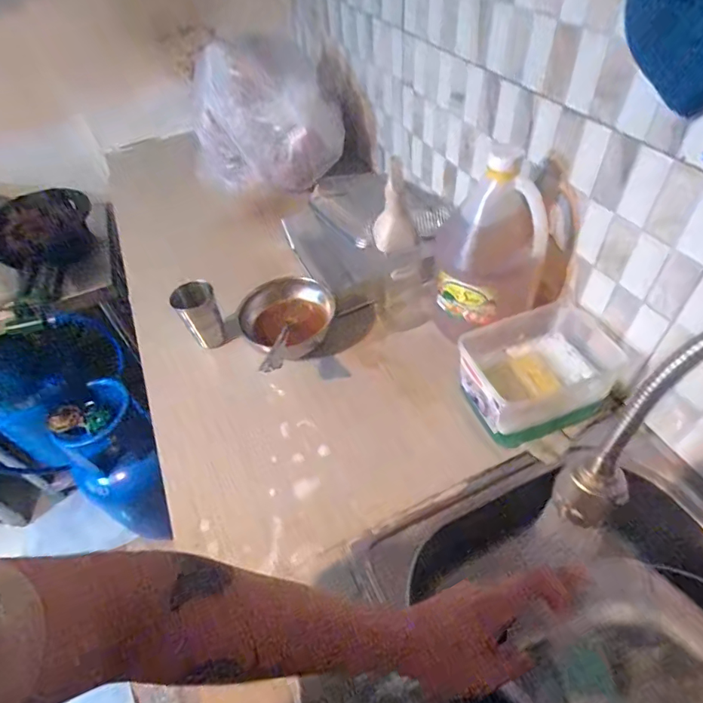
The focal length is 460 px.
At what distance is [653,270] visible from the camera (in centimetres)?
49.4

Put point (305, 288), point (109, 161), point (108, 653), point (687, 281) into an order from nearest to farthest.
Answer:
point (108, 653), point (687, 281), point (305, 288), point (109, 161)

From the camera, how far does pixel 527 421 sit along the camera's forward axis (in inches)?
21.31

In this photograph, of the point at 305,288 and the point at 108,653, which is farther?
the point at 305,288

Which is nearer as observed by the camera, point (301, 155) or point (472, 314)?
point (472, 314)

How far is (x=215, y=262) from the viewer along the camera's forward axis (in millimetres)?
1063

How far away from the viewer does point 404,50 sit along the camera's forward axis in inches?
29.97

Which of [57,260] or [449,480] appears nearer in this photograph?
[449,480]

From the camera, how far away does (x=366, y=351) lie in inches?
28.18

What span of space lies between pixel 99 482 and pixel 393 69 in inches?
44.44

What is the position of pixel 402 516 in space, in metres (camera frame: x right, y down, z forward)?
(0.061, 0.196, 0.545)

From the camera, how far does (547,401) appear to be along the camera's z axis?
1.748 ft

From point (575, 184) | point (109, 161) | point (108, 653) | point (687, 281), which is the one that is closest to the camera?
point (108, 653)

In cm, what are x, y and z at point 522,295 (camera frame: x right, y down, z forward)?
(22.8, -7.5, 61.1)

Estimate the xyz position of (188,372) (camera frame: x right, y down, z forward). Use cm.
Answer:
(-46.8, 6.2, 131.3)

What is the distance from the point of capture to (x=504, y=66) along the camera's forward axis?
1.883 ft

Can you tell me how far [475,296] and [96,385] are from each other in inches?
38.66

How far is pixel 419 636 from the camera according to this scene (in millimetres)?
387

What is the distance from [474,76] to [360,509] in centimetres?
59.6

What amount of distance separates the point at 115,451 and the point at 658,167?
1228mm

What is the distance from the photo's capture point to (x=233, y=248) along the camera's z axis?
104.2cm

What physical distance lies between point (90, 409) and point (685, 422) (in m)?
1.240

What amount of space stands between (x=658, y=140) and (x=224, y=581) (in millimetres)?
540
